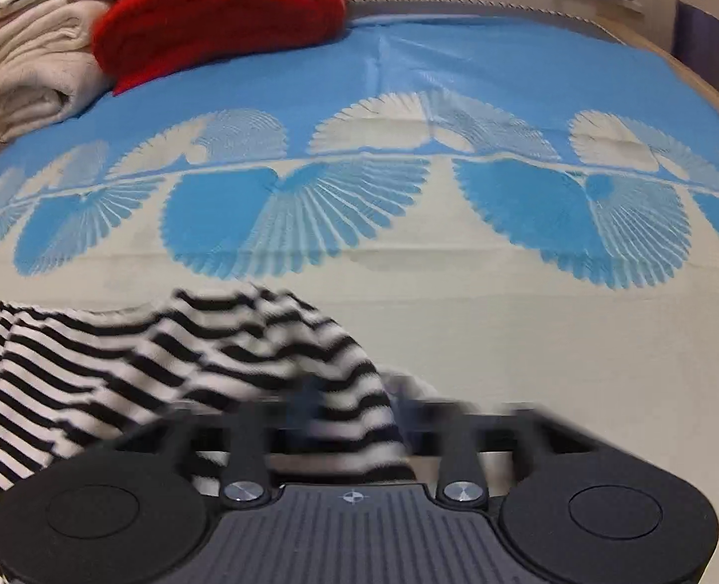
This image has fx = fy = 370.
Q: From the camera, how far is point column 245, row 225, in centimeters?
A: 32.0 cm
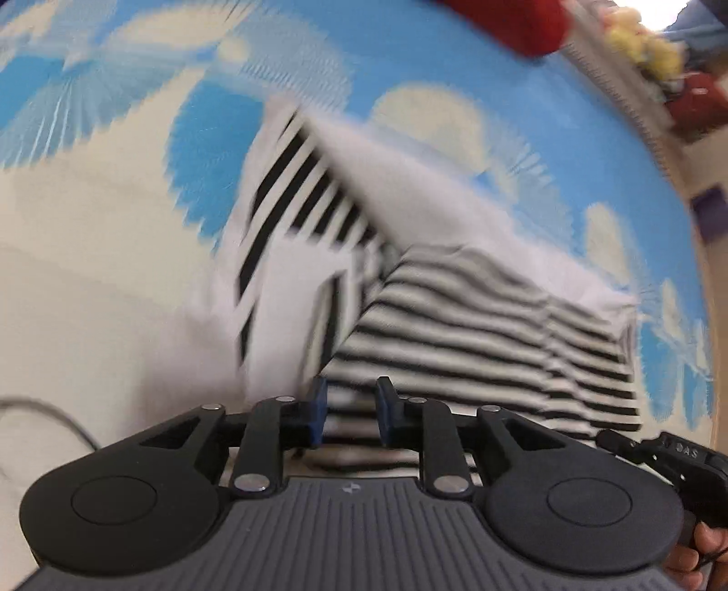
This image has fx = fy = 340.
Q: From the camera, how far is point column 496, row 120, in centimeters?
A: 34.9 cm
